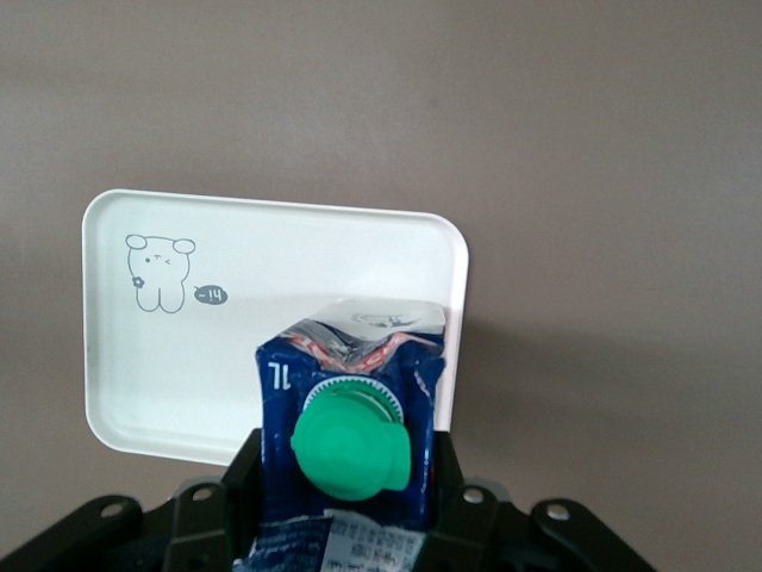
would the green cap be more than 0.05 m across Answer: No
